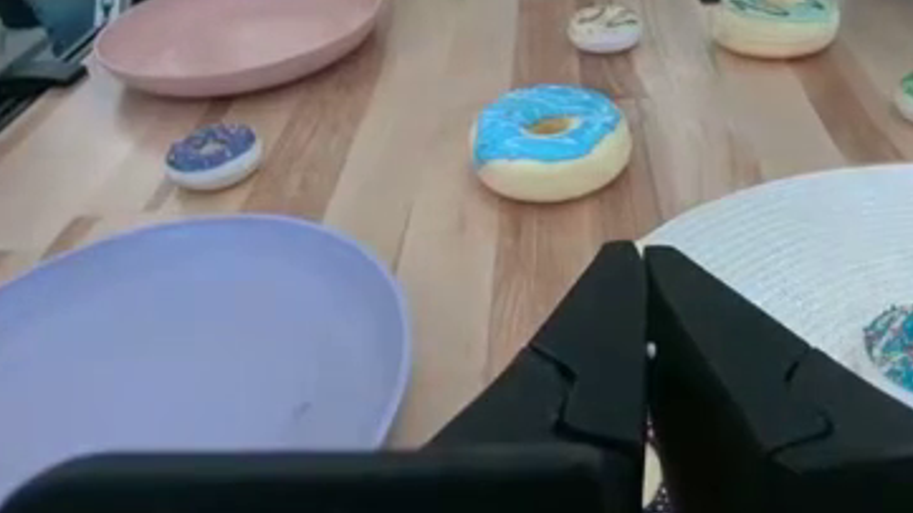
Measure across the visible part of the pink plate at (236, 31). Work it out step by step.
True size ≈ 19.0 cm
Opposite edges: (100, 58), (378, 8)
Size in pixels = √((378 − 100)² + (58 − 8)²) = 282 px
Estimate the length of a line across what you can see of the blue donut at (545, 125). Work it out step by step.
True size ≈ 7.3 cm
Opposite edges: (477, 127), (622, 122)
Size in pixels = √((622 − 477)² + (127 − 122)²) = 145 px
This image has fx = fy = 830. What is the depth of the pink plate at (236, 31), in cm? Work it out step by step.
Depth = focal length × true size ÷ size in pixels = 830 × 19.0 ÷ 282 = 55.9 cm
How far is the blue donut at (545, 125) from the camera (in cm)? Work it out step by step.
Depth = focal length × true size ÷ size in pixels = 830 × 7.3 ÷ 145 = 41.8 cm
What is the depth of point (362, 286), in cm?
33.7
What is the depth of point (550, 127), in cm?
42.6
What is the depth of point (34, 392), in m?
0.312
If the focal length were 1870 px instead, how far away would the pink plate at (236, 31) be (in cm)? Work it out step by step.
Depth = focal length × true size ÷ size in pixels = 1870 × 19.0 ÷ 282 = 126.0 cm
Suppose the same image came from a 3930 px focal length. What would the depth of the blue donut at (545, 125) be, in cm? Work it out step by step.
Depth = focal length × true size ÷ size in pixels = 3930 × 7.3 ÷ 145 = 197.9 cm
